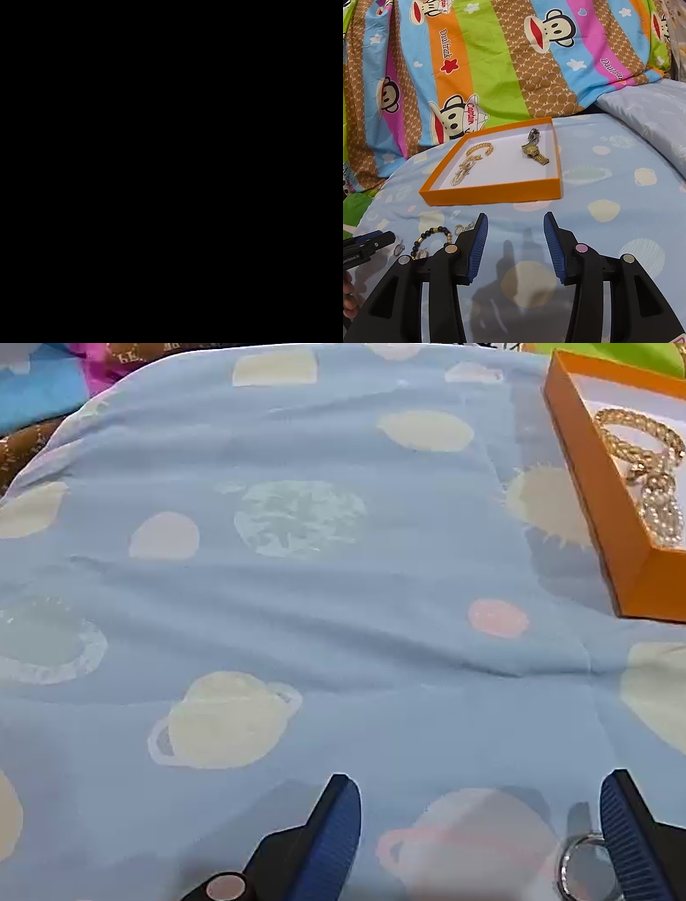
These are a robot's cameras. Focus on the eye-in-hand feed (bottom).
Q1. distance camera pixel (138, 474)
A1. Seen from the camera, pixel (138, 474) lies at a depth of 23.3 centimetres.

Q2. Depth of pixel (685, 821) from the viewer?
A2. The depth of pixel (685, 821) is 12.0 centimetres.

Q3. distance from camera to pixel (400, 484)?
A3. The depth of pixel (400, 484) is 22.3 centimetres.

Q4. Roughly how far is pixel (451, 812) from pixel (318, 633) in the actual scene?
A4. A string stretched from pixel (451, 812) to pixel (318, 633) would measure 6.9 centimetres.

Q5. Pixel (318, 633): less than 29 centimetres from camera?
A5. Yes.

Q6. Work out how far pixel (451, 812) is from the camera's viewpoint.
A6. Pixel (451, 812) sits 12.9 centimetres from the camera.

